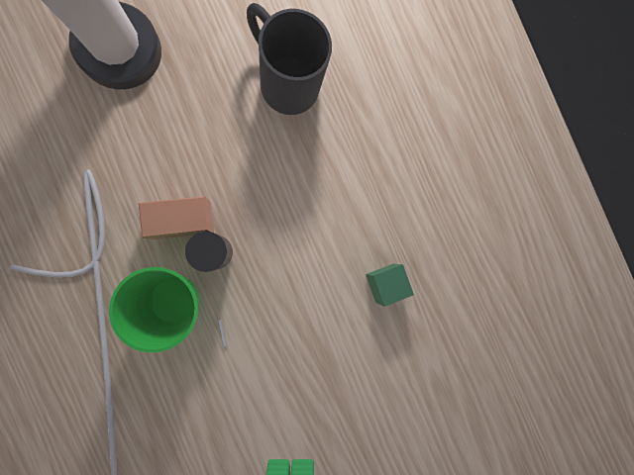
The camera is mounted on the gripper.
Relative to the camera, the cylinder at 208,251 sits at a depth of 0.37 m.
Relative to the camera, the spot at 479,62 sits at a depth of 0.49 m.
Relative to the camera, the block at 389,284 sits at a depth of 0.42 m.
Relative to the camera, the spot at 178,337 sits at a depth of 0.36 m.
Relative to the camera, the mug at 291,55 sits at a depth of 0.45 m.
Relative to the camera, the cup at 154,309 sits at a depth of 0.42 m.
